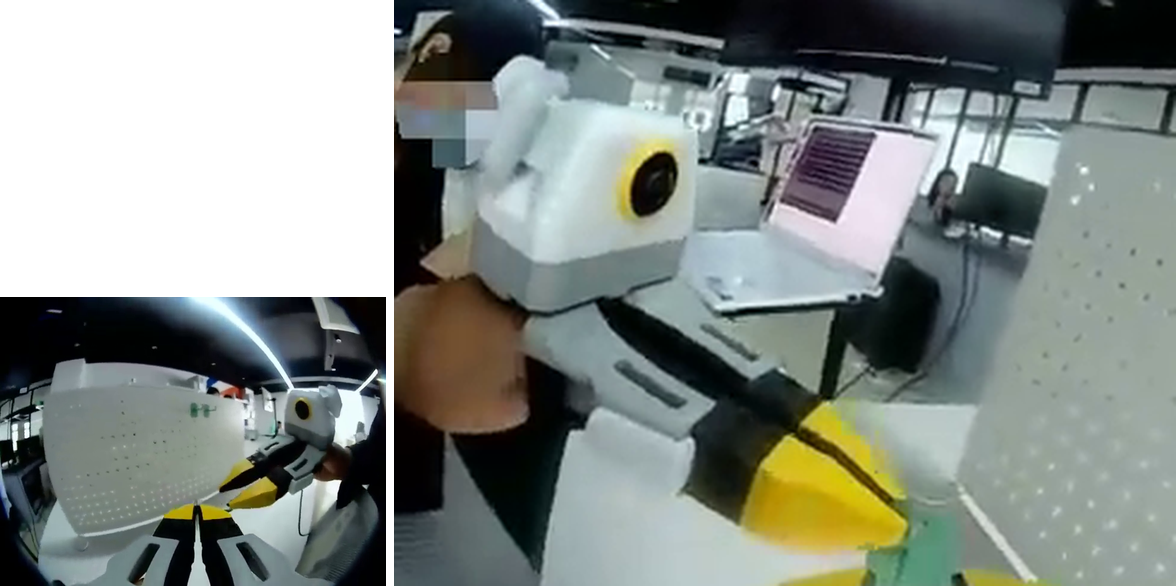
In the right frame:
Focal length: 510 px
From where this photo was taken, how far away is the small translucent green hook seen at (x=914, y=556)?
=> approximately 0.131 m
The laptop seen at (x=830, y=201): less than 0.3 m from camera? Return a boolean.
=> false
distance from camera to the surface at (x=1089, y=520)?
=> approximately 0.290 m
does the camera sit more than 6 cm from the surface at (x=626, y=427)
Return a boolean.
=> true
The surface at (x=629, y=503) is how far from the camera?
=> approximately 0.378 m
